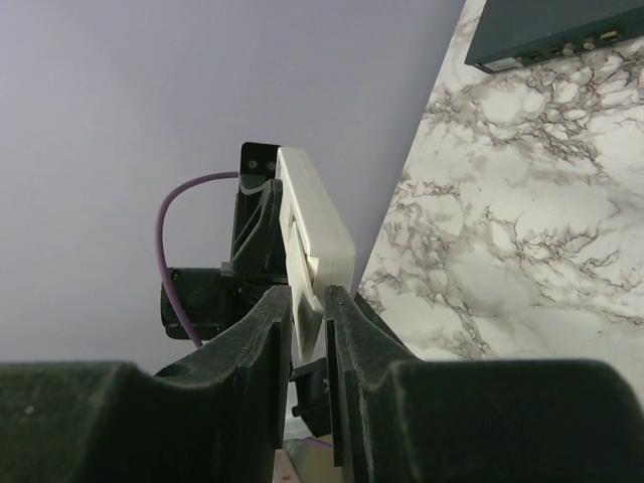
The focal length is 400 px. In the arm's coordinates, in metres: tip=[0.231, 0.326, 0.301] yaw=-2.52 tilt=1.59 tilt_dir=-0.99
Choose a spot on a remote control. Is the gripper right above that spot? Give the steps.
Remote control: at (320, 237)
Going straight down, the gripper lands at: (316, 297)
Offset right in the picture ≈ 0.012 m
Offset up in the picture ≈ 0.018 m
Picture right, in the arm's axes = (cos(yaw), sin(yaw)) = (cos(-2.52), sin(-2.52)) = (-0.813, -0.582)
Picture up, in the arm's axes = (-sin(yaw), cos(yaw)) = (0.582, -0.813)
Move = offset right * picture right + offset up * picture up = 0.012 * (-0.813, -0.582) + 0.018 * (0.582, -0.813) = (0.001, -0.022) m
Goal = tip + move = (0.231, 0.326) + (0.001, -0.022) = (0.232, 0.304) m
Distance to move = sqrt(0.001^2 + (-0.022)^2) = 0.022 m
Lined up (within 0.02 m)? 0.022 >= 0.02, so no
